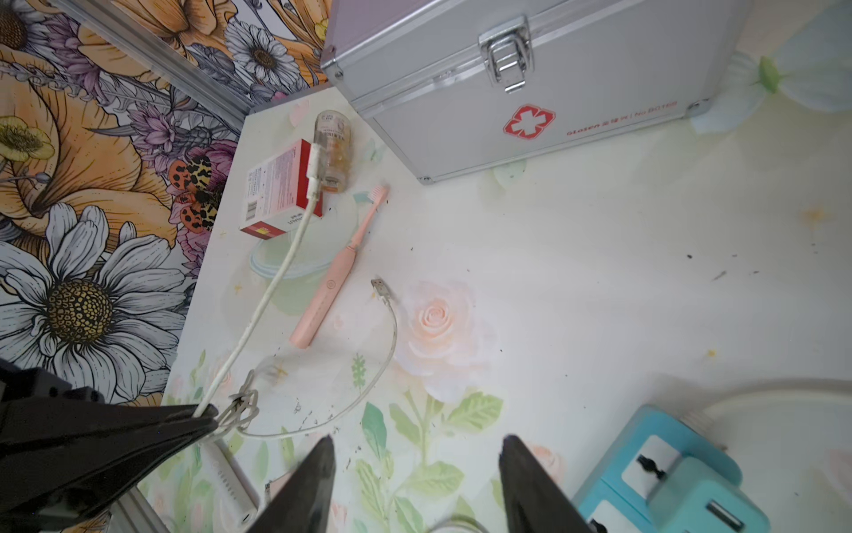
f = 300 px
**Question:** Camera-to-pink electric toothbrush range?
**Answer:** It's roughly 14.9 in from the lens.

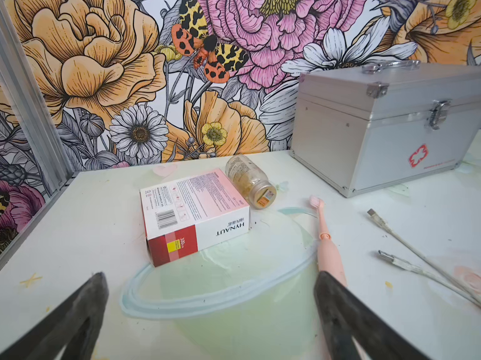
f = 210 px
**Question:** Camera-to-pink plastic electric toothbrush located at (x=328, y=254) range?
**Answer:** It's roughly 9.3 in from the lens.

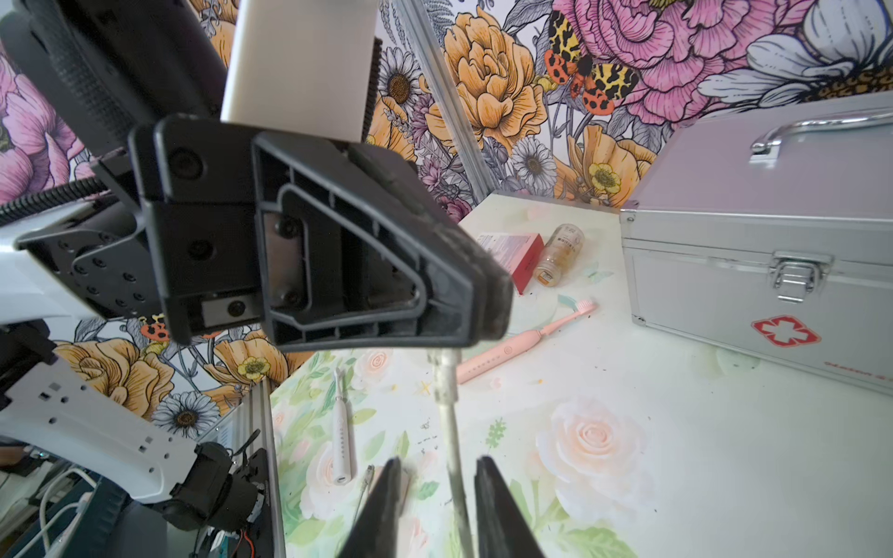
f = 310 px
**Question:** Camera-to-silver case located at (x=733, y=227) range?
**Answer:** It's roughly 9.8 in from the lens.

